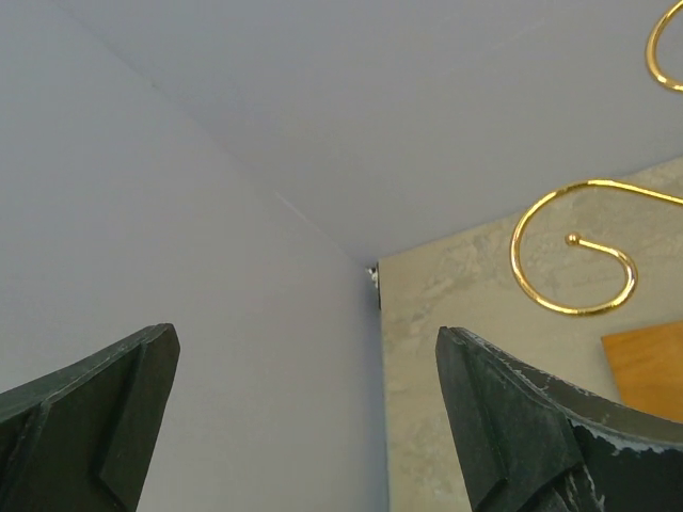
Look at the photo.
**Question:** Still short of the hook @ (632, 285) after the jaws advance 50 cm straight ahead?
**Answer:** No.

**Question:** Looking at the image, how far left or right of the fingertips is the hook @ (632, 285)?
**Answer:** Right: 32 cm.

